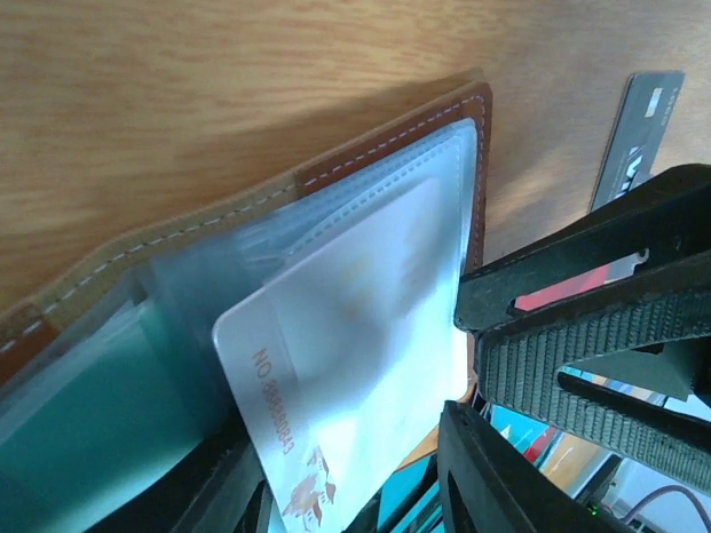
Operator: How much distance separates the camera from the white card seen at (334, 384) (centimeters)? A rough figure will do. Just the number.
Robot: 10
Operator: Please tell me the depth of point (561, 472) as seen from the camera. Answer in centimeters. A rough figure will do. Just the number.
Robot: 37
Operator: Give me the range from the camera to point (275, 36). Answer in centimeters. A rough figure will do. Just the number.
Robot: 7
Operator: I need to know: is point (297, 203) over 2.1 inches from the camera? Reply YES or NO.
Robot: YES
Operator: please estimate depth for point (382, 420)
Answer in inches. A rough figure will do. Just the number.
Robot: 5
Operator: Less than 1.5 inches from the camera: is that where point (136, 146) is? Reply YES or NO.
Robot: NO
